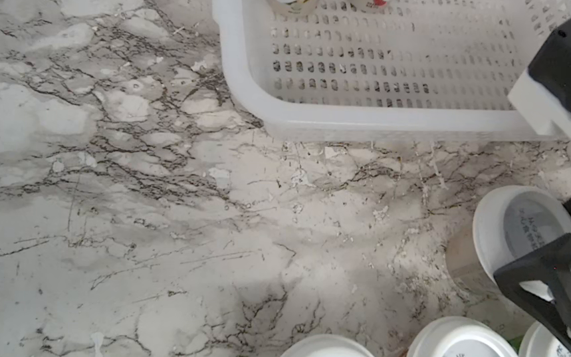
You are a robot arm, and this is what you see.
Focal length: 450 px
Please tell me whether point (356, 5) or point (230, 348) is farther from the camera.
Point (356, 5).
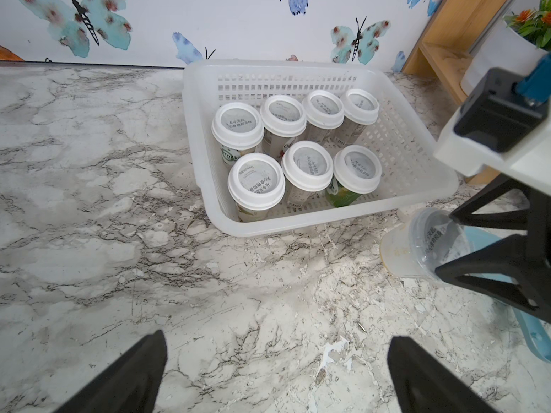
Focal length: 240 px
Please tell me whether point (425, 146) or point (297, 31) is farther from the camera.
Point (297, 31).
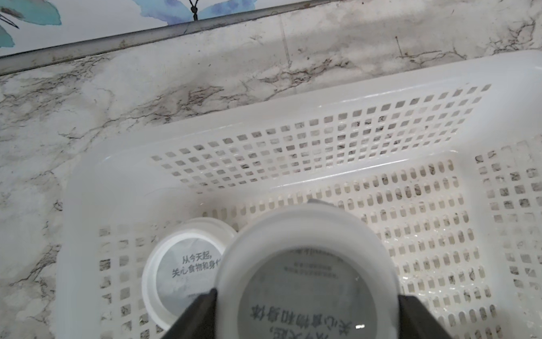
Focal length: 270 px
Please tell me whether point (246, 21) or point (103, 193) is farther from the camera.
Point (246, 21).
